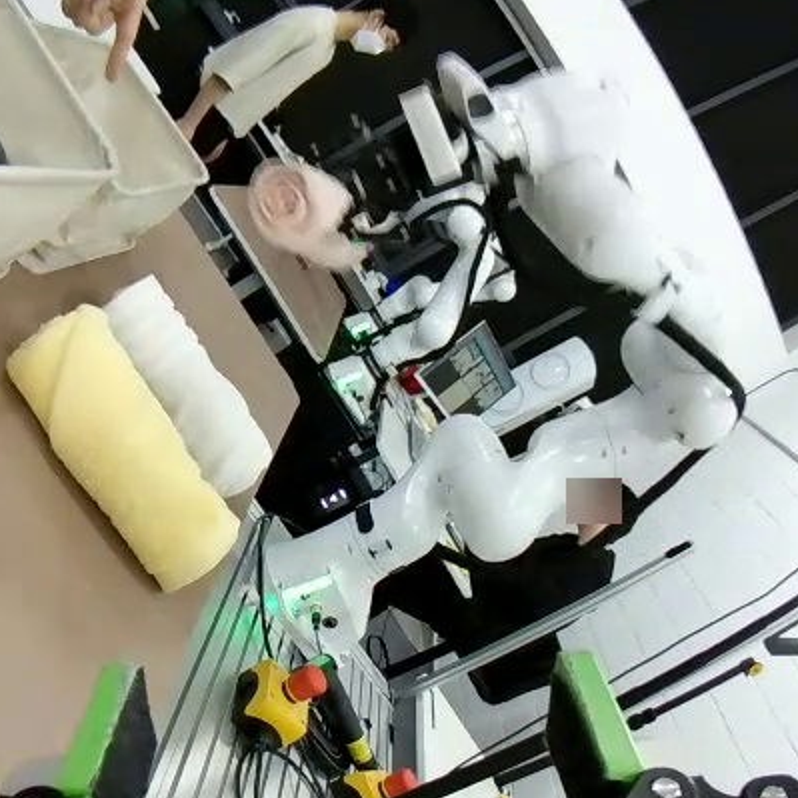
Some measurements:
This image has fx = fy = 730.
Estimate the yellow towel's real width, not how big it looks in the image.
7.7 cm.
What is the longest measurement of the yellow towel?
21.3 cm.
